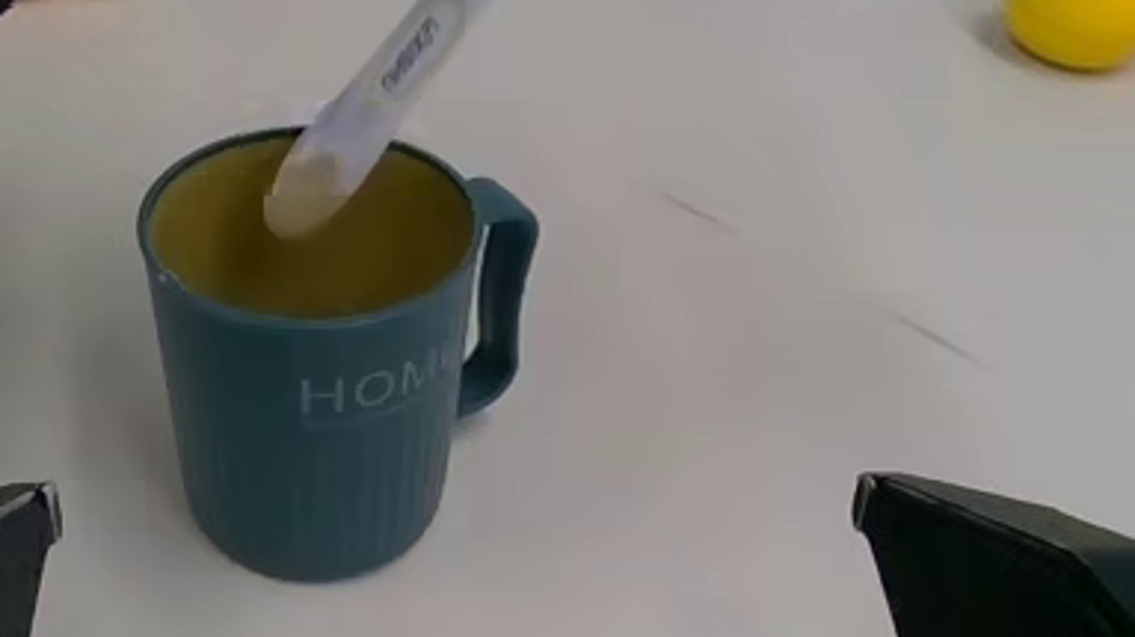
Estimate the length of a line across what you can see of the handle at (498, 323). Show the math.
True size: about 5.8 cm
Edges: (496, 399), (503, 189)
Size in the image = sqrt((503 - 496)^2 + (399 - 189)^2) = 210 px
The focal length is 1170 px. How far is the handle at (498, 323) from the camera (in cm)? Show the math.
Depth = focal length * true size / size in the image = 1170 * 5.8 / 210 = 32.3 cm
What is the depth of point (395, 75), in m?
0.247
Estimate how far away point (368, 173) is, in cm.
26.7
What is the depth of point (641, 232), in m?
0.432
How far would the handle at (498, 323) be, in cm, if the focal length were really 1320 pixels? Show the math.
Depth = focal length * true size / size in the image = 1320 * 5.8 / 210 = 36.5 cm
